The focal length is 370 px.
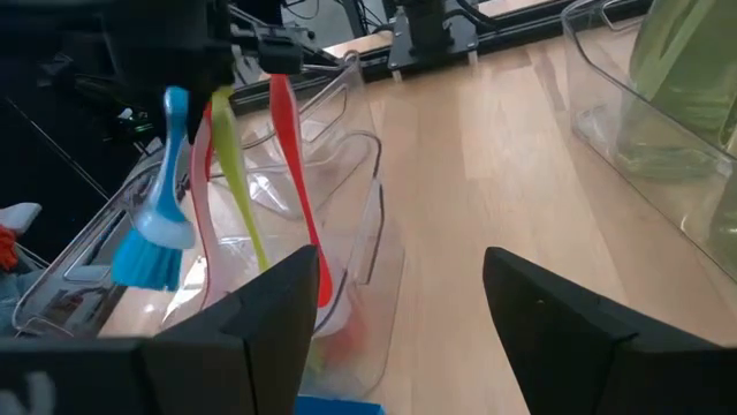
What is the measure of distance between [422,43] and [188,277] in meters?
0.432

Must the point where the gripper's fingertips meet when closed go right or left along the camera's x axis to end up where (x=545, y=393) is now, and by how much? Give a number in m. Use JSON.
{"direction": "right", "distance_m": 0.026}

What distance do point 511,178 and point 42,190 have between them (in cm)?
247.0

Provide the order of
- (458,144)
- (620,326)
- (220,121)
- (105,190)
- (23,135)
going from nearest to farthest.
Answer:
1. (620,326)
2. (220,121)
3. (458,144)
4. (23,135)
5. (105,190)

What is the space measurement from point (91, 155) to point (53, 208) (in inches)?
18.31

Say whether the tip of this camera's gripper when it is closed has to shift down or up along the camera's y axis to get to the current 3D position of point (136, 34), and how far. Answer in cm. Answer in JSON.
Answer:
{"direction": "up", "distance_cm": 11.2}

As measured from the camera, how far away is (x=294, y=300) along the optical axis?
3.11 inches

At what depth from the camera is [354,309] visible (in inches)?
11.82

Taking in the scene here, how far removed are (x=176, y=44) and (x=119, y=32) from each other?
29mm

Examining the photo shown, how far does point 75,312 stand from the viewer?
1.234 feet

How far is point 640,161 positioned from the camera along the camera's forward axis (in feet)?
0.899

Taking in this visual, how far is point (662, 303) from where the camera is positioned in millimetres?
230

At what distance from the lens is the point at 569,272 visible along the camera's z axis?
10.37 inches

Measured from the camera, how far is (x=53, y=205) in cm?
201.3

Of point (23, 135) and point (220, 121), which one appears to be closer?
point (220, 121)

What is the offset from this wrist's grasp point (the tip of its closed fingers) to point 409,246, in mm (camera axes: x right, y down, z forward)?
(27, 17, 218)

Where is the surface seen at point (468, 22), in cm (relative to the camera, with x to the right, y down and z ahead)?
(14.6, -26.3, 53.4)

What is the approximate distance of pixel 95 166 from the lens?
7.664 ft

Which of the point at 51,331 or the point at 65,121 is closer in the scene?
the point at 51,331

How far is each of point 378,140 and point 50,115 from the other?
8.116ft

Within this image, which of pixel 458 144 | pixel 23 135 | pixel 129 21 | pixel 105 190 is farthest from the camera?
pixel 105 190

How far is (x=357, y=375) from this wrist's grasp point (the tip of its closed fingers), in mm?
184

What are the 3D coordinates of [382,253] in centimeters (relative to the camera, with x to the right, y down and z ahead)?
(1.4, 4.2, 33.1)

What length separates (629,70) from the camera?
26.3 centimetres

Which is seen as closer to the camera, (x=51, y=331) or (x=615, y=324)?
(x=615, y=324)

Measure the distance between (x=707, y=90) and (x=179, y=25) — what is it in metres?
0.325

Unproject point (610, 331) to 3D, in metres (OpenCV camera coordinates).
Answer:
(0.039, 0.020, 0.059)
